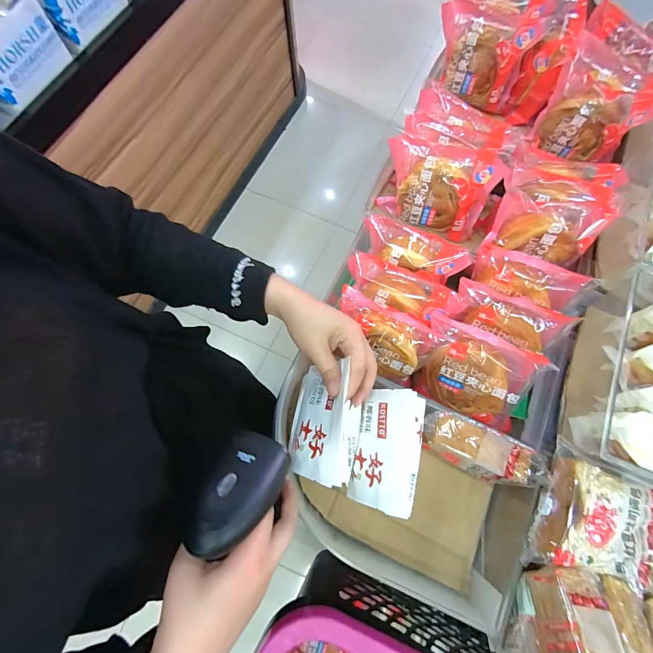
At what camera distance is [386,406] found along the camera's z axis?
34.6 cm

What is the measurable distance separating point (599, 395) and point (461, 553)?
246 mm

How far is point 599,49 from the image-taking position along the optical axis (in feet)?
1.458

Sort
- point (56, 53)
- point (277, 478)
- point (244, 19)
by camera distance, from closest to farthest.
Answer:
point (277, 478) → point (56, 53) → point (244, 19)

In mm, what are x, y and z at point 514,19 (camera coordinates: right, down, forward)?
(267, -433, 464)

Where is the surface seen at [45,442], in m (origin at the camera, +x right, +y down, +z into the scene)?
(-0.156, 0.065, 0.196)

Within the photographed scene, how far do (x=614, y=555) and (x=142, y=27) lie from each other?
53.13 inches

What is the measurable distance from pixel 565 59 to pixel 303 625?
2.494ft

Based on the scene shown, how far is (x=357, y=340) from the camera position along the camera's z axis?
1.034 feet

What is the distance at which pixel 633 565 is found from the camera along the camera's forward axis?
28.8 cm

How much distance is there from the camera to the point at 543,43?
1.459ft

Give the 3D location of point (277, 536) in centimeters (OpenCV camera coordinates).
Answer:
(-4.0, 17.6, 28.0)

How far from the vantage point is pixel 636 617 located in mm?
272

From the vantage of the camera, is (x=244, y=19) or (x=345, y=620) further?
(x=244, y=19)

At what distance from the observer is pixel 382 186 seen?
1.702ft

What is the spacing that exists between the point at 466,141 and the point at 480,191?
6.9 centimetres

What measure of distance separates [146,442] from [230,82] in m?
1.495

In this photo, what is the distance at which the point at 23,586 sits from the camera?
0.594 feet

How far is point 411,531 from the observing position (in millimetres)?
402

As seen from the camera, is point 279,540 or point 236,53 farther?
point 236,53

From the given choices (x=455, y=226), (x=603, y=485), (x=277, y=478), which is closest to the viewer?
(x=277, y=478)

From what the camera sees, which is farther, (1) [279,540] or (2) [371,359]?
(2) [371,359]

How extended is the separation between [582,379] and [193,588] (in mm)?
426
